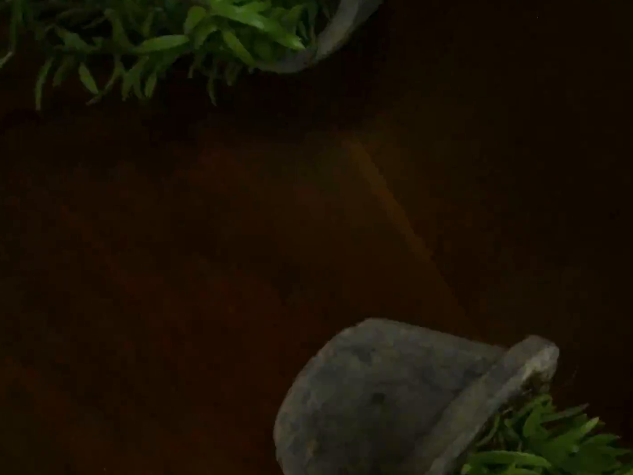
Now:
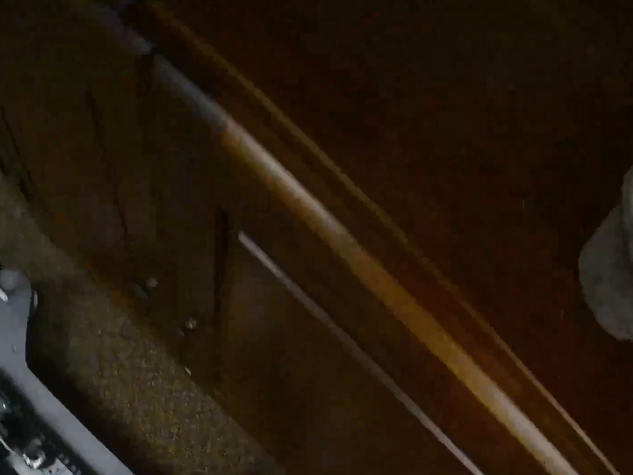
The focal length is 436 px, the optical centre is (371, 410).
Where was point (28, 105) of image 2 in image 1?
out of view
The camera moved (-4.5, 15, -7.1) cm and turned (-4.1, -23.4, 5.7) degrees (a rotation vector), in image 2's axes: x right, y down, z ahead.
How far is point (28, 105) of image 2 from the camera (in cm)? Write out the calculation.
In image 1: out of view, so can't triangulate
Depth: about 32.2 cm
